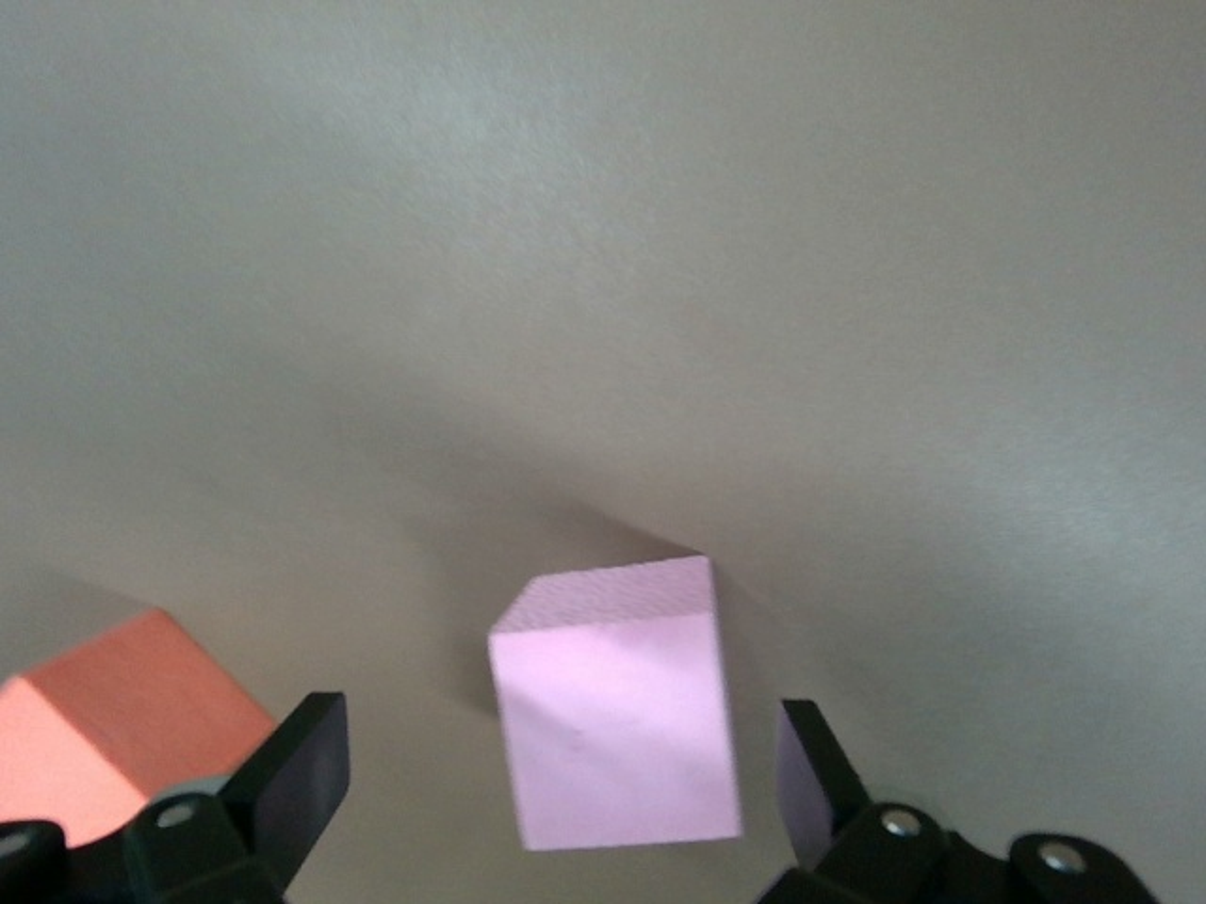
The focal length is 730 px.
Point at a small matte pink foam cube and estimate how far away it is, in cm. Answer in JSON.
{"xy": [605, 658], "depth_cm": 19.1}
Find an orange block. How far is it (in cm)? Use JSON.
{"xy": [127, 716], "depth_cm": 22.9}
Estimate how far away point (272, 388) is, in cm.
25.0
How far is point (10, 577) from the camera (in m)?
0.271
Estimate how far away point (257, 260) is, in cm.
24.4
